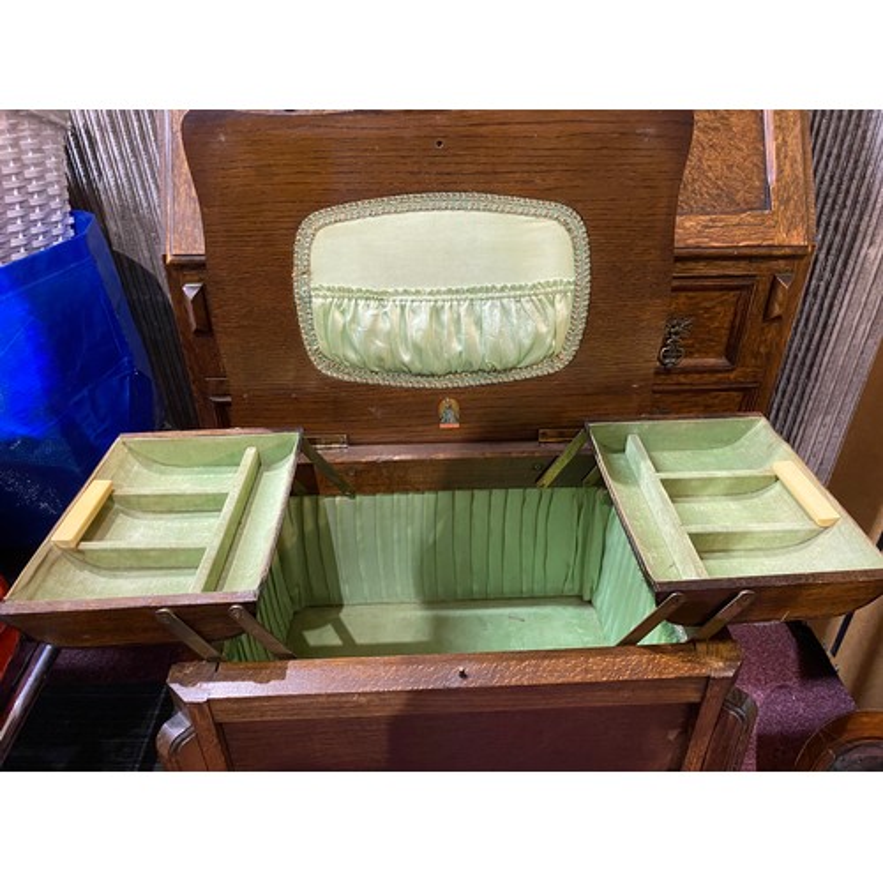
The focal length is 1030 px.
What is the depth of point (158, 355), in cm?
144.8
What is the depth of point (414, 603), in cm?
118.4
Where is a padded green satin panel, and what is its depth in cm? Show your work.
Pixel: (444, 327)
Edge pixels: (315, 331), (569, 324)
Size in pixels = sqrt((569 - 315)^2 + (331 - 324)^2) = 254 px
True size ≈ 24.5 cm
Depth = focal length * true size / size in pixels = 1030 * 24.5 / 254 = 99.4 cm
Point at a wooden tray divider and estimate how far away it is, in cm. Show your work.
Pixel: (228, 523)
Edge pixels: (198, 592), (256, 449)
Size in pixels = sqrt((256 - 198)^2 + (592 - 449)^2) = 154 px
True size ≈ 14.1 cm
Depth = focal length * true size / size in pixels = 1030 * 14.1 / 154 = 94.3 cm
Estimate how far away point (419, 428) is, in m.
1.084
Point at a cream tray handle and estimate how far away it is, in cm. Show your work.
Pixel: (82, 514)
Edge pixels: (59, 546), (106, 481)
Size in pixels = sqrt((106 - 59)^2 + (546 - 481)^2) = 80 px
True size ≈ 7.4 cm
Depth = focal length * true size / size in pixels = 1030 * 7.4 / 80 = 95.3 cm
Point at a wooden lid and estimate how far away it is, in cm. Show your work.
Pixel: (435, 161)
Edge pixels: (209, 256), (671, 249)
Size in pixels = sqrt((671 - 209)^2 + (256 - 249)^2) = 462 px
True size ≈ 42.3 cm
Depth = focal length * true size / size in pixels = 1030 * 42.3 / 462 = 94.3 cm
